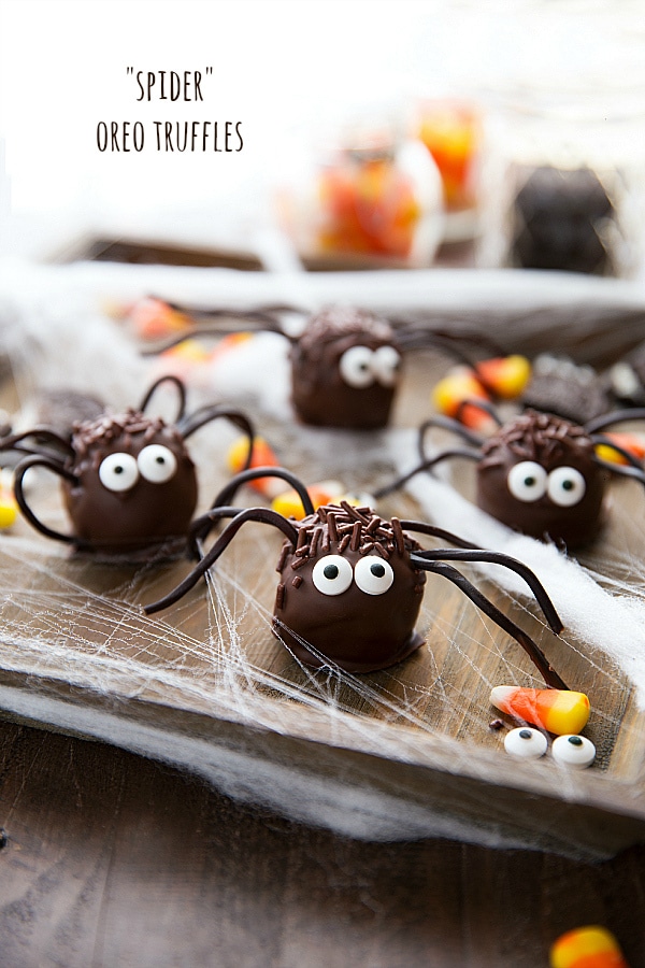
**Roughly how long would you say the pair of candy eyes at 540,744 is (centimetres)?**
1.9

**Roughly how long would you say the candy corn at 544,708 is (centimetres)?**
2.2

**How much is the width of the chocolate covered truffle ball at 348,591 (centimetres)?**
3.2

